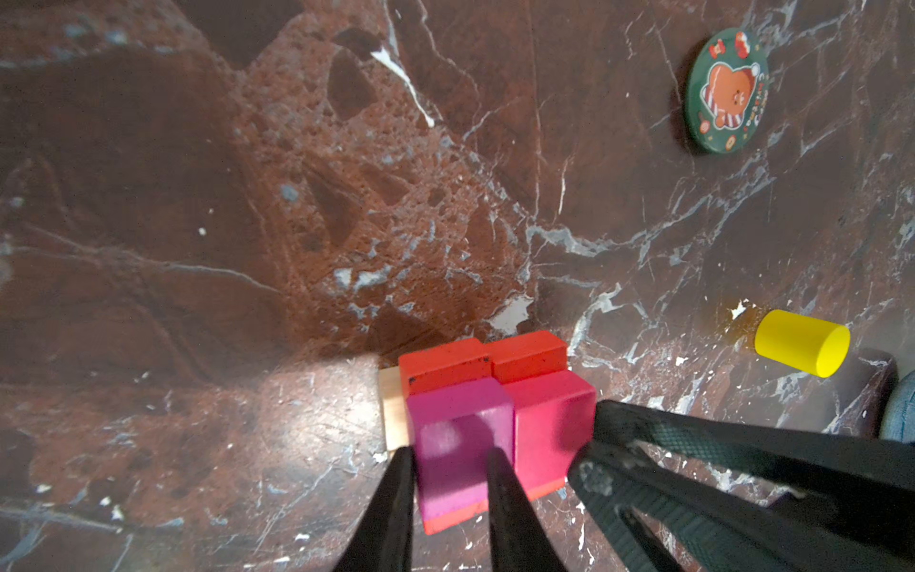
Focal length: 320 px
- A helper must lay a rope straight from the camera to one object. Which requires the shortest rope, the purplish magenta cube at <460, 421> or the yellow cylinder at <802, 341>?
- the purplish magenta cube
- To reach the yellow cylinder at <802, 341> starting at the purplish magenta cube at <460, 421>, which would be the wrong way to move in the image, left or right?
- left
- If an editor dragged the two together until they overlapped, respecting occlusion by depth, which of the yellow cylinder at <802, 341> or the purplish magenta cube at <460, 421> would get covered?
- the yellow cylinder
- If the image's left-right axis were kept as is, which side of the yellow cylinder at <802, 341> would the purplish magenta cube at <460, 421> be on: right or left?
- left
